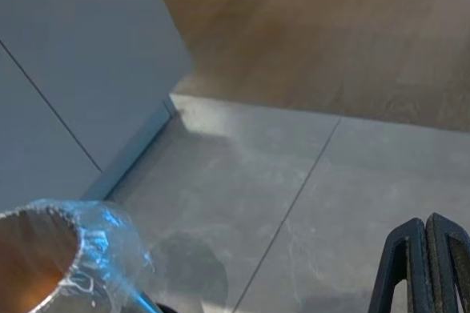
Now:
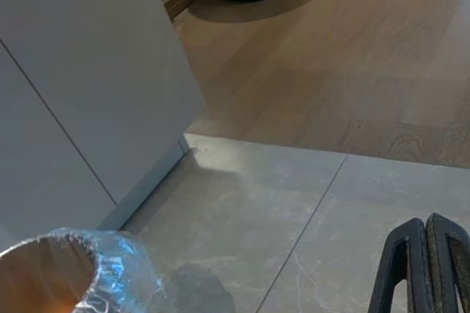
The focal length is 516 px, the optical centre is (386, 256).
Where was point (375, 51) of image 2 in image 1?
[370, 5]
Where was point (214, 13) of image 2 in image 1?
out of view
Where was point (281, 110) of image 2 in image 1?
[271, 68]
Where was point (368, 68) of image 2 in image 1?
[362, 23]
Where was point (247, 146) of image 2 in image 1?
[236, 107]
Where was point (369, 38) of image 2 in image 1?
out of view
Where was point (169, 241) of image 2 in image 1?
[157, 208]
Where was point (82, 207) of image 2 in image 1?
[65, 175]
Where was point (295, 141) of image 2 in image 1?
[286, 102]
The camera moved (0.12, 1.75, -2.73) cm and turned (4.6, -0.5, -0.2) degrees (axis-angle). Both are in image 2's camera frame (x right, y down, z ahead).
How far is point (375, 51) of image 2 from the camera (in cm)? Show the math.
Same point in image 1: (370, 5)
Lens distortion: small
Without the rotation = (370, 5) rotated by (-4.6, 0.5, 0.2) degrees = (376, 54)
Disparity in y = 54 - 51 = 3 px, too small to triangulate
Depth by eye ~ 151.1 cm
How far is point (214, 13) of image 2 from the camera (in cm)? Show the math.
Same point in image 1: out of view, so can't triangulate
Depth by eye ~ 180.6 cm
